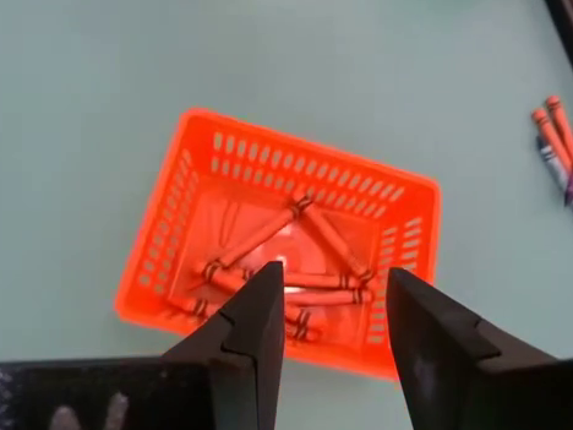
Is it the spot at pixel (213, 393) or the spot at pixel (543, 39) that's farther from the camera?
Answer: the spot at pixel (543, 39)
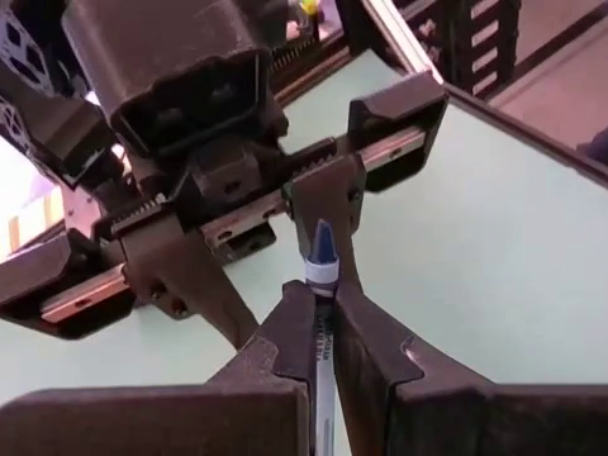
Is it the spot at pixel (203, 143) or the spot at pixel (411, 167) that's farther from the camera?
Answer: the spot at pixel (411, 167)
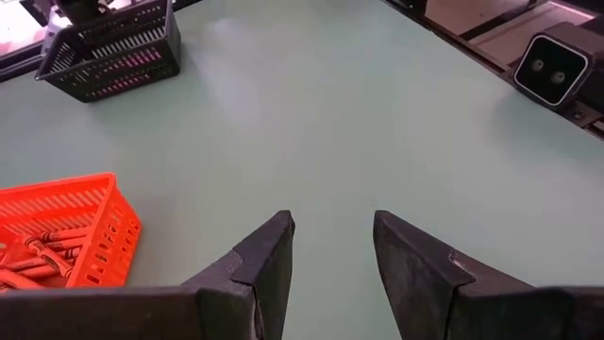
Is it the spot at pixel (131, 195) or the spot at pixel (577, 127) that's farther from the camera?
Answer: the spot at pixel (131, 195)
